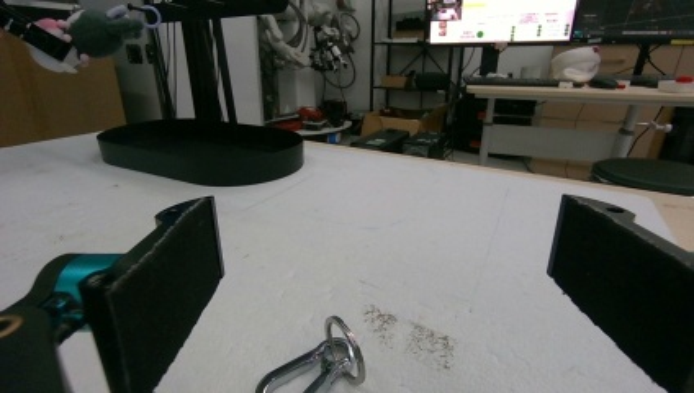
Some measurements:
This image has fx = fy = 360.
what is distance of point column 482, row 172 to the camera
41 cm
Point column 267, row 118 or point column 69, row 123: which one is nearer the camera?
point column 69, row 123
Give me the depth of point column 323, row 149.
51 cm
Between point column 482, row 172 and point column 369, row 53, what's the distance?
318 cm
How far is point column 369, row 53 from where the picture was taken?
330 cm
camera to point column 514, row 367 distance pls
16 cm
